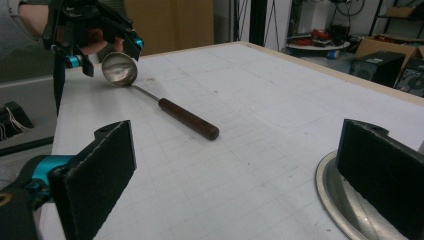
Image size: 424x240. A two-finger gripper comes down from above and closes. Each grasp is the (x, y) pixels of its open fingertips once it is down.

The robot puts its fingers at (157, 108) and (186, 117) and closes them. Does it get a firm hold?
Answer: No

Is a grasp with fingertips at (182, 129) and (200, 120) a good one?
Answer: Yes

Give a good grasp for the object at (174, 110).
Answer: [[166, 127], [195, 111]]

